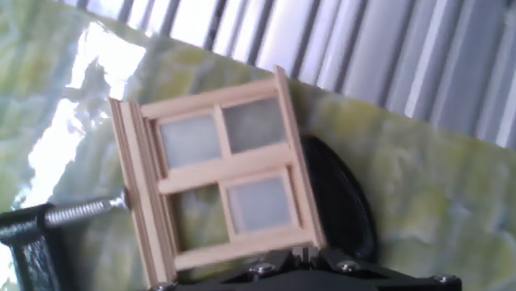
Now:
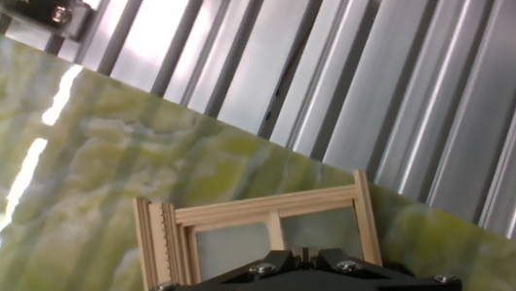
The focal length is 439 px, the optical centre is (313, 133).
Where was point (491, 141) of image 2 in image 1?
[392, 39]
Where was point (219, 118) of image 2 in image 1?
[172, 36]
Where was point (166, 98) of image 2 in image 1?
[129, 23]
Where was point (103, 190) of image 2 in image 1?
[88, 99]
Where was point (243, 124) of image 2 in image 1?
[191, 40]
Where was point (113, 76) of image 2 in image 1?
[88, 10]
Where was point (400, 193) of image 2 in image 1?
[320, 87]
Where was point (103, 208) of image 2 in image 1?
[90, 111]
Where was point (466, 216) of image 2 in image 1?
[374, 101]
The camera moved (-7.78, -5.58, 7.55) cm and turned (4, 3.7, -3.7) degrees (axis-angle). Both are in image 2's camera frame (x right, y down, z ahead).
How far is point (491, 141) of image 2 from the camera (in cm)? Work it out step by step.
In image 1: (392, 39)
Lens distortion: small
Without the rotation = (392, 39) rotated by (-4, -3.7, 3.7) degrees = (367, 76)
Disparity in x = 367 - 491 = -124 px
Pixels from centre = 367 - 313 = 54 px
Depth = (focal length × move right - pixels from centre × move ahead) / disparity = (439 × (-7.78) - 54 × 7.55) / (-124) = (-3415.42 - 407.7) / (-124) = -3823.12 / (-124) = 30.8 cm
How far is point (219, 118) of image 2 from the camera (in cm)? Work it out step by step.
In image 1: (172, 36)
Lens distortion: small
Without the rotation = (172, 36) rotated by (-4, -3.7, 3.7) degrees = (148, 56)
Disparity in x = 148 - 219 = -71 px
Pixels from centre = 148 - 313 = -165 px
Depth = (focal length × move right - pixels from centre × move ahead) / disparity = (439 × (-7.78) - (-165) × 7.55) / (-71) = (-3415.42 - (-1245.75)) / (-71) = -2169.67 / (-71) = 30.6 cm
